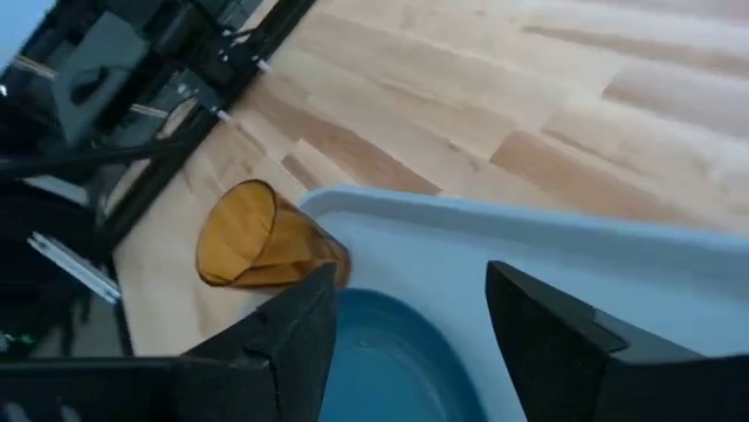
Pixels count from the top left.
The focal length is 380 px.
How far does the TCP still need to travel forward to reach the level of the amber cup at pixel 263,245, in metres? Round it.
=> The forward distance from the fingertips along the gripper's axis to the amber cup at pixel 263,245 is 0.15 m.
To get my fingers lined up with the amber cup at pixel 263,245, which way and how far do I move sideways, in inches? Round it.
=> In the left-right direction, the amber cup at pixel 263,245 is displaced from the claw by 4 in left.
